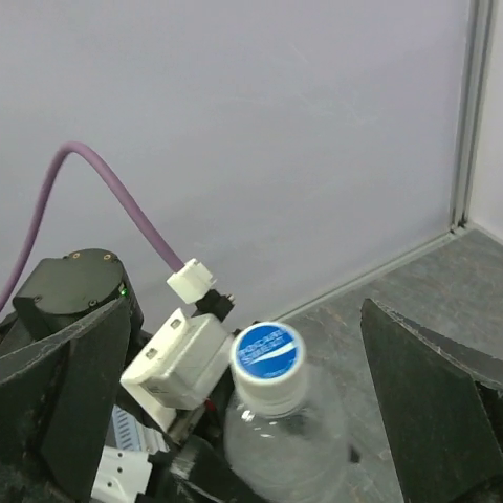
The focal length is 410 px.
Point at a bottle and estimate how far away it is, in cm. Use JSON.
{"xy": [286, 435], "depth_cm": 17.7}
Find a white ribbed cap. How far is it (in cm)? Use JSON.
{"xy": [269, 371], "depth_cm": 15.7}
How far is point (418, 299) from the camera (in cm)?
79.3
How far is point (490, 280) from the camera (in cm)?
78.4
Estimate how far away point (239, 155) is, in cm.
66.8
